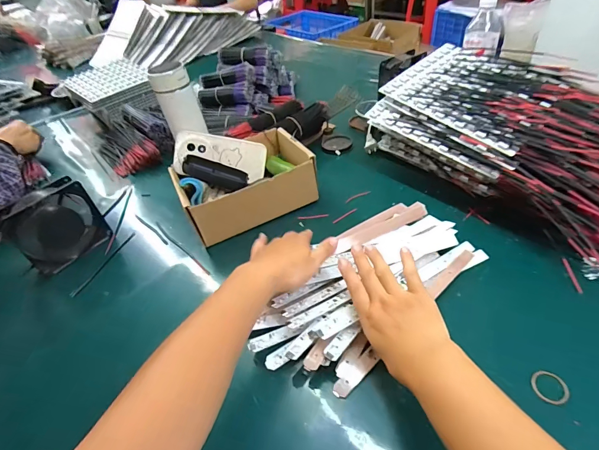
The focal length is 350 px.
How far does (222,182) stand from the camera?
0.655 meters

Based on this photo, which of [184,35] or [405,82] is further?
[184,35]

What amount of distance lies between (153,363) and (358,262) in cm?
24.2

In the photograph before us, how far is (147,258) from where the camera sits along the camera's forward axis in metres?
0.596

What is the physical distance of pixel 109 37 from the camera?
1.610 m

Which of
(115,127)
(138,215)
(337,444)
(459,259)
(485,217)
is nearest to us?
(337,444)

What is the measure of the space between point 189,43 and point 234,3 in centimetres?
70.2

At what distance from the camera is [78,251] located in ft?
2.051

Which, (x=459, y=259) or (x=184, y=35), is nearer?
(x=459, y=259)

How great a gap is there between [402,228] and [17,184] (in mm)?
766

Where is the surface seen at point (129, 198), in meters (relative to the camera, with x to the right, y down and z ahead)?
(-0.356, -0.055, 0.752)

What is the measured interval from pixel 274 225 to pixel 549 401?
43.2 centimetres

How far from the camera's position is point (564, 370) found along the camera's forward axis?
1.220 feet

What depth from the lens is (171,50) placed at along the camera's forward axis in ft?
4.562

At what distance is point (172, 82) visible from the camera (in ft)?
2.007

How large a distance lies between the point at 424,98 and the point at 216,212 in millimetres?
388

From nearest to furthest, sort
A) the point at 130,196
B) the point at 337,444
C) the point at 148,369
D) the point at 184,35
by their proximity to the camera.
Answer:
the point at 148,369 → the point at 337,444 → the point at 130,196 → the point at 184,35

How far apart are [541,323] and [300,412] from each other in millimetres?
314

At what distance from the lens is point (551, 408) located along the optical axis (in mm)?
349

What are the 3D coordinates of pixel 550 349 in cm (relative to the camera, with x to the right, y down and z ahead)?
(29.4, 14.6, 39.4)

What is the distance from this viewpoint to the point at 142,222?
66.7 centimetres

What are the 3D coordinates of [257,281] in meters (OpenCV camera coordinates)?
(-0.043, 0.059, 0.365)

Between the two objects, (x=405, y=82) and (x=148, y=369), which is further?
(x=405, y=82)
